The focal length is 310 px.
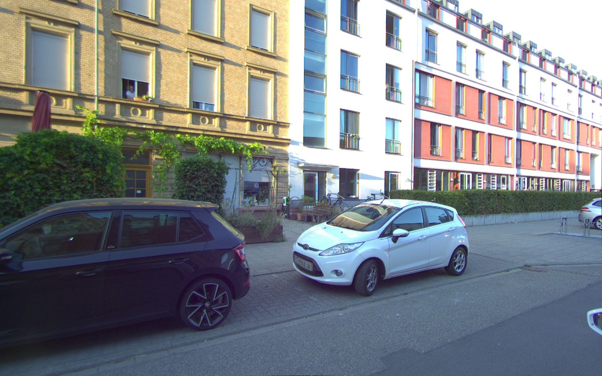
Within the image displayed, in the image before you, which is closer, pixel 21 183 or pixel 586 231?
pixel 21 183

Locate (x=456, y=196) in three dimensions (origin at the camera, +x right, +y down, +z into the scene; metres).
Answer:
(7.04, 0.29, 14.15)

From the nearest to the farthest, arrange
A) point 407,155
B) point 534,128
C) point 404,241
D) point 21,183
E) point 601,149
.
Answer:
point 404,241, point 21,183, point 407,155, point 534,128, point 601,149

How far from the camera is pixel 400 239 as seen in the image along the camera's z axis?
5324 millimetres

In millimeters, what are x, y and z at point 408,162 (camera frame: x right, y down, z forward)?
(7623, -1961, 22310)

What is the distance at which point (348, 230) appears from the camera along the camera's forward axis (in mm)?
5290

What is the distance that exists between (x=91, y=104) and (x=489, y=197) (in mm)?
18646

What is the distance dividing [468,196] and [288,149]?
9361mm

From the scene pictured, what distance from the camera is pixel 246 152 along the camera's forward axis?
15.2 m

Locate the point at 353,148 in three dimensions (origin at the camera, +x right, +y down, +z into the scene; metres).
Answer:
(3.21, -2.53, 19.58)

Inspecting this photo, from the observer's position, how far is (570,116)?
1487 inches

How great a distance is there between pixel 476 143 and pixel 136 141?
2634cm

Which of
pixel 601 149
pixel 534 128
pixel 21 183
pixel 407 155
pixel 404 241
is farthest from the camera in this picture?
pixel 601 149

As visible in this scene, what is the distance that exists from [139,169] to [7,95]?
4.94 metres

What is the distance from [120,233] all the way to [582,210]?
18656mm

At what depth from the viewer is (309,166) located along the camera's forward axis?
58.7ft

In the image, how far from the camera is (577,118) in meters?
38.8

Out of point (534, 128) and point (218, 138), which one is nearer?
point (218, 138)

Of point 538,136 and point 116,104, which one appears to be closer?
point 116,104

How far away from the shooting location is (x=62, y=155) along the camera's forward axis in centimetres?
650

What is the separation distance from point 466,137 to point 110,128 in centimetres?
2581

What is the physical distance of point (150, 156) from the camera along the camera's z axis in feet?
45.1

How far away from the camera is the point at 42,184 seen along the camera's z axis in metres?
6.24
